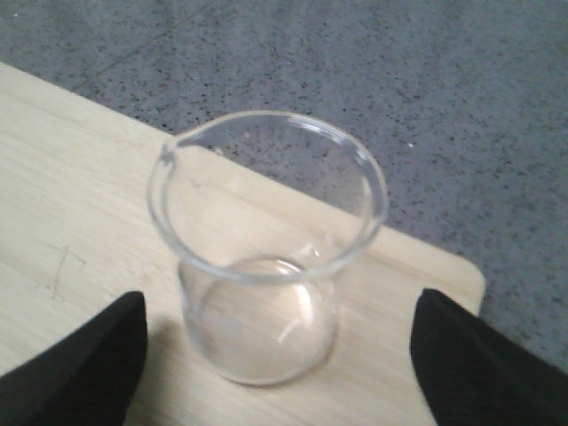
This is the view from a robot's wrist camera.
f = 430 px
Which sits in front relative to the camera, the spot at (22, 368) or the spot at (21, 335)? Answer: I'd say the spot at (22, 368).
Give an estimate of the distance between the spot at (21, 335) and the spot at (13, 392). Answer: I get 6.3 cm.
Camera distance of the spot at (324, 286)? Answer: It's about 14.1 cm away.
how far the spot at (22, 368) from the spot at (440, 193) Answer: That's roughly 17.4 cm.
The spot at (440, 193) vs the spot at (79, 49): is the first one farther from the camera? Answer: no
